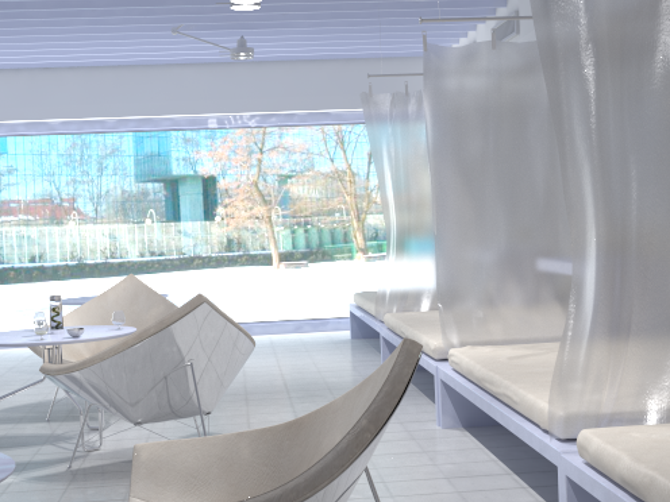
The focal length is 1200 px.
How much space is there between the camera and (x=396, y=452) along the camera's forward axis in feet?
17.2

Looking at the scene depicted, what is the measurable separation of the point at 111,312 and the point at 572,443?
3.91 metres

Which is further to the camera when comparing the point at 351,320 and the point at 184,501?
the point at 351,320

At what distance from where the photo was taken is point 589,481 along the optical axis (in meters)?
3.30

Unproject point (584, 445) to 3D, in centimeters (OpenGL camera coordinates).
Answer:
(71, -56, -338)

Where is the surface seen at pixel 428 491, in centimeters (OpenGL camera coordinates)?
(35, -90, -447)

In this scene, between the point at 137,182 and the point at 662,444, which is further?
the point at 137,182

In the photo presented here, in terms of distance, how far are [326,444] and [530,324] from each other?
10.1ft

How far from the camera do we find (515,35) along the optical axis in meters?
8.10

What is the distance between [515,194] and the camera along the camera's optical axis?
5.82 m

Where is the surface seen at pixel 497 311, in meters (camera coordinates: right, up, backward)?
(0.79, -0.29, -5.83)

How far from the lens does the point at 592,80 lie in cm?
355

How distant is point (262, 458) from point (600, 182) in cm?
131

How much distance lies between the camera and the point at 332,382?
7552 millimetres

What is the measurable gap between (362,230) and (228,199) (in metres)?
1.43

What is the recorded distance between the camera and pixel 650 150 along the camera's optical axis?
11.9 ft

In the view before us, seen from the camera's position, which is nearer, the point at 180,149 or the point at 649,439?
the point at 649,439

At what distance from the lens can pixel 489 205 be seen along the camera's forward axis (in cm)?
582

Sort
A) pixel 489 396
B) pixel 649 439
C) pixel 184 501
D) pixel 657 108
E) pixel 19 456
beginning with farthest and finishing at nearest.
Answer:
pixel 19 456 > pixel 489 396 > pixel 657 108 > pixel 649 439 > pixel 184 501

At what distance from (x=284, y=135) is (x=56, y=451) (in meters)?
7.22

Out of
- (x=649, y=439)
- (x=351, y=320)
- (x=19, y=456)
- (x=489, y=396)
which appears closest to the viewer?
(x=649, y=439)

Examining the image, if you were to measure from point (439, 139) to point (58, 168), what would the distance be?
735 cm

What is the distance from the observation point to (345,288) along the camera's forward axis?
1259 cm
